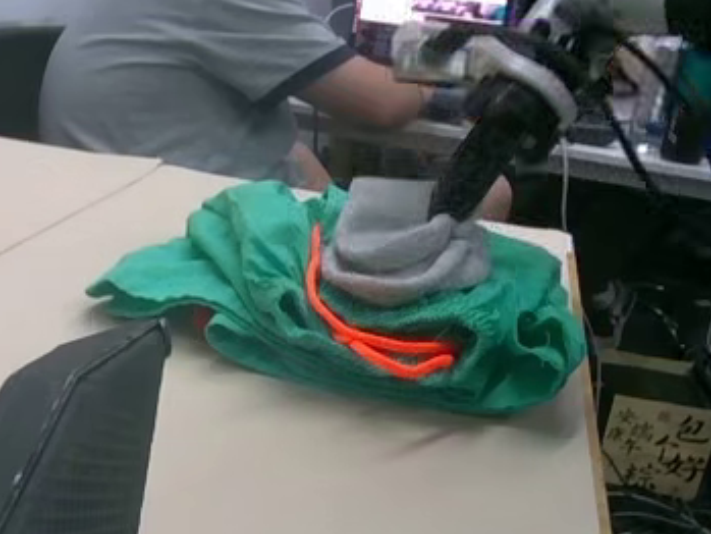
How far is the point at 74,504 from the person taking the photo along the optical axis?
70 mm

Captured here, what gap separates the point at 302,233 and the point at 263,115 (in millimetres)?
583

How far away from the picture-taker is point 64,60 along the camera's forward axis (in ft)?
3.292

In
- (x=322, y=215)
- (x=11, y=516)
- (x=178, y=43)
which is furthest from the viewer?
(x=178, y=43)

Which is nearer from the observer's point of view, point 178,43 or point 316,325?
point 316,325

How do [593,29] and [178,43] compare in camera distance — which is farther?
[178,43]

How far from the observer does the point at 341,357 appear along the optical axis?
0.411m

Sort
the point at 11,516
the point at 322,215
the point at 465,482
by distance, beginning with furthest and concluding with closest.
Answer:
1. the point at 322,215
2. the point at 465,482
3. the point at 11,516

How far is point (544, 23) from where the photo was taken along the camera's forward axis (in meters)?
0.459

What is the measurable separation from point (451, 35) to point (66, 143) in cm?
68.4

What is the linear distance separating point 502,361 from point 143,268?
0.696ft

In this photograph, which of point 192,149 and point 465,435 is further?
point 192,149

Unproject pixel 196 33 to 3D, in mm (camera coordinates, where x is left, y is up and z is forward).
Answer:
(191, 280, 964)

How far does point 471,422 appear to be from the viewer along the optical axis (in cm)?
40.6

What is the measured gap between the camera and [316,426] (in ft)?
1.277

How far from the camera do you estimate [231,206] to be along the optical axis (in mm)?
488

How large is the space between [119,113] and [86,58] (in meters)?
0.080

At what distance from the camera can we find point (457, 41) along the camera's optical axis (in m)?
0.467

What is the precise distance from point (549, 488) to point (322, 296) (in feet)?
0.497

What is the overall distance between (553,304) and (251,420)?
0.167 metres

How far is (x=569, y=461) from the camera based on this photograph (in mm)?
384

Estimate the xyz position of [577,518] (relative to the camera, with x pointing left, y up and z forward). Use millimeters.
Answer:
(-96, -109, 345)

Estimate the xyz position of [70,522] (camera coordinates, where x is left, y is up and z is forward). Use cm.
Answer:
(2.5, -2.2, 6.8)
